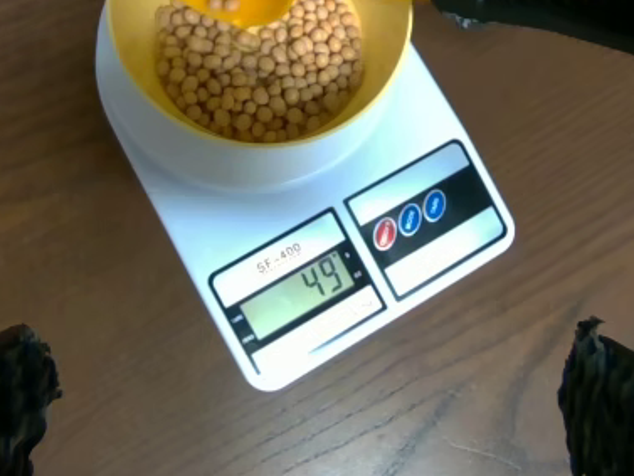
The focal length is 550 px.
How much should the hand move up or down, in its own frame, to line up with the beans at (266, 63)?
Should be 0.4 inches up.
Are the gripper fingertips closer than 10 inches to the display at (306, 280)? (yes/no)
Yes.
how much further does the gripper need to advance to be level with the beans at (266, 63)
Roughly 6.4 inches ahead of the tips.
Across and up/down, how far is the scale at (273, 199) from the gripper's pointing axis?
Go 0.7 inches to the left and 2.0 inches down.
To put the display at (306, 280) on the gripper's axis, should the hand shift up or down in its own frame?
It's down in the gripper's frame.
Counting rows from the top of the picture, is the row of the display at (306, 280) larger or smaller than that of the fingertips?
The row number is smaller for the display at (306, 280).
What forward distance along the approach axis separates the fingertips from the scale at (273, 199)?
About 6.0 inches.
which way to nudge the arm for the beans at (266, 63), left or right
Left, I think.
